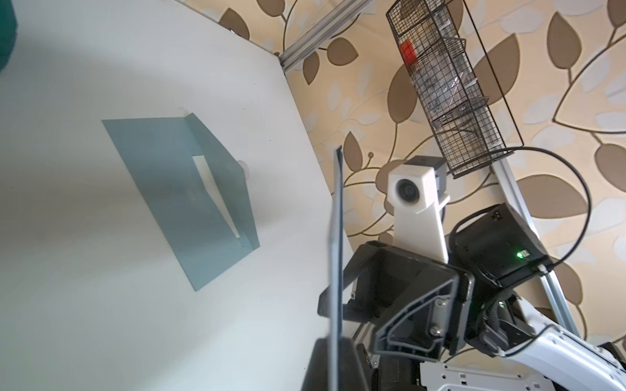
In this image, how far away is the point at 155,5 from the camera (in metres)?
0.47

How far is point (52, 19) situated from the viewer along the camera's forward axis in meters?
0.33

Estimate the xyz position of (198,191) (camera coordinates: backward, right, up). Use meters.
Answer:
(-0.395, -0.163, 0.005)

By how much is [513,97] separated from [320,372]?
2.316 feet

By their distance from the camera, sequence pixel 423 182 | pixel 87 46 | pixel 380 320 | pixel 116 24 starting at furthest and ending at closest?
pixel 116 24
pixel 87 46
pixel 423 182
pixel 380 320

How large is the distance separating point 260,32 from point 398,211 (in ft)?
2.12

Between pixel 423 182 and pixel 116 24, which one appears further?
pixel 116 24

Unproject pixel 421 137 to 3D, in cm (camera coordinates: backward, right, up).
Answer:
(-66.8, 28.5, 14.2)

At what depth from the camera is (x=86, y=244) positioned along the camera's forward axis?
27.3cm

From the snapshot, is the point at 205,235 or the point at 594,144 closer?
the point at 205,235

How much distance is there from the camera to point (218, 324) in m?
0.34

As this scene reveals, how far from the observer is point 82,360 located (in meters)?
0.24

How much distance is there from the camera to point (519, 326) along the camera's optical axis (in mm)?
262

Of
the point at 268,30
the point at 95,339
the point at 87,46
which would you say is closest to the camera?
the point at 95,339

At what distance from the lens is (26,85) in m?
0.29

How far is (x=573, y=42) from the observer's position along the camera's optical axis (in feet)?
1.64

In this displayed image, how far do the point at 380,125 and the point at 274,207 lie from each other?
0.39m

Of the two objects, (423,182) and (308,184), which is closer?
(423,182)

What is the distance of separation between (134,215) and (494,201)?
695 mm

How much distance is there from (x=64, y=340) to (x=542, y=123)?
2.663 feet

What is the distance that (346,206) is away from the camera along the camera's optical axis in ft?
2.59

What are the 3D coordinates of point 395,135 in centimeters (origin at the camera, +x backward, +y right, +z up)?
(-70.1, 22.5, 15.2)

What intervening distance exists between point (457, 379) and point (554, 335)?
0.16 m
